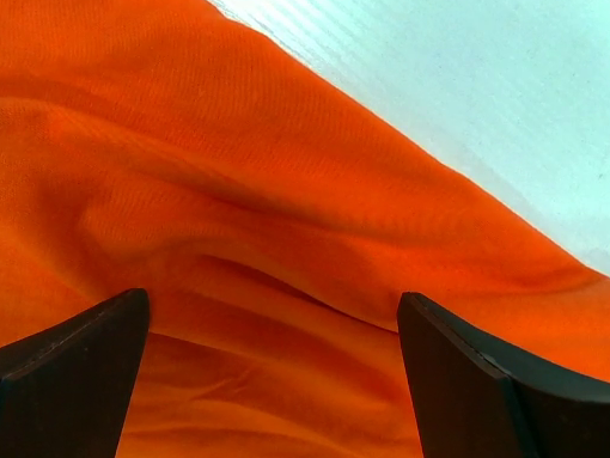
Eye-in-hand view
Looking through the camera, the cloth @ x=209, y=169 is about 14.8 centimeters away.
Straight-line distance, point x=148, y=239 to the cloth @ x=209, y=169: 3.0 centimeters.
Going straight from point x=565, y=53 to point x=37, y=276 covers 19.6 centimeters.
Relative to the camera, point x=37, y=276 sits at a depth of 14.9 centimeters.
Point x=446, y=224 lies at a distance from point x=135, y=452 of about 14.3 centimeters.
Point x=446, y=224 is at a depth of 16.5 centimeters.
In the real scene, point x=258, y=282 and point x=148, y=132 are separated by 6.2 centimeters, point to point.
